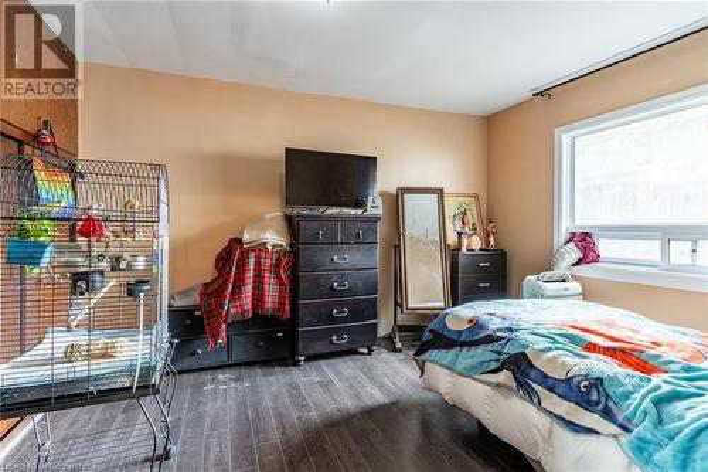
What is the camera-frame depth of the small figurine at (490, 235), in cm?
387.3
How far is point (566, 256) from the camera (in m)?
3.018
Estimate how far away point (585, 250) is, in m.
2.959
